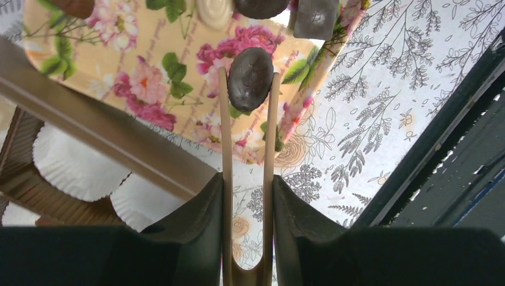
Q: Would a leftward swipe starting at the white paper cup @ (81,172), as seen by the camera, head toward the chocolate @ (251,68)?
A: no
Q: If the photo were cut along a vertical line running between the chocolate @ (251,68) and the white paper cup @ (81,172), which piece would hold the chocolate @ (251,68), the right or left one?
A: right
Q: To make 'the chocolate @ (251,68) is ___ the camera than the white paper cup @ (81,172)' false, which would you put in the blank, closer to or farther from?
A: farther from
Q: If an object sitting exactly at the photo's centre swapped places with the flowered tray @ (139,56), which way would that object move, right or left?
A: left
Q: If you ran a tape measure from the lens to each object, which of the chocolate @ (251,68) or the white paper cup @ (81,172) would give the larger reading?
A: the white paper cup
